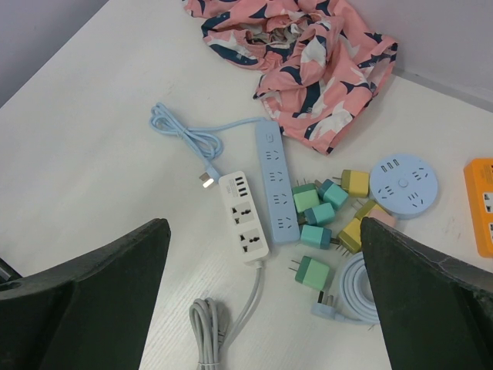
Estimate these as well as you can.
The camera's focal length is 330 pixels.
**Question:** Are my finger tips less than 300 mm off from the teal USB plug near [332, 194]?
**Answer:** No

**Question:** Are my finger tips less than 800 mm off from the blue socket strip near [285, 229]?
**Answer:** Yes

